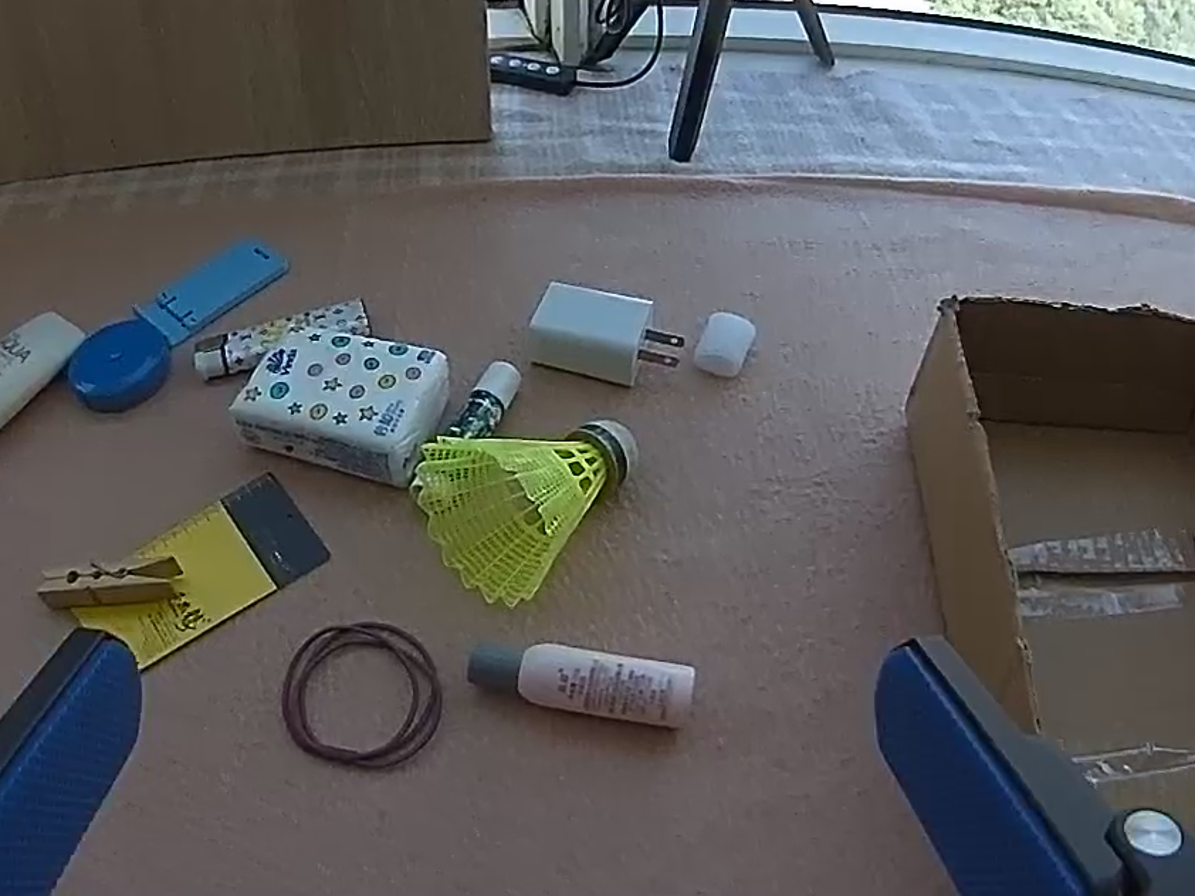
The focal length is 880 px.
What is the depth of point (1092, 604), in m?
0.274
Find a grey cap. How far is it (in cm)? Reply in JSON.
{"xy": [498, 670], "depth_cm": 27.2}
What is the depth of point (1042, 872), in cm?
6.0
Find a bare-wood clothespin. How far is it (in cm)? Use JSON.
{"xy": [111, 580], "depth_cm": 29.8}
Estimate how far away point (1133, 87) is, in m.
0.590
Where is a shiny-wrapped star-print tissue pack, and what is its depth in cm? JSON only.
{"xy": [344, 403], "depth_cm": 33.4}
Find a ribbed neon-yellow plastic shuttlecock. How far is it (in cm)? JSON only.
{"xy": [513, 501], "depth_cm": 28.1}
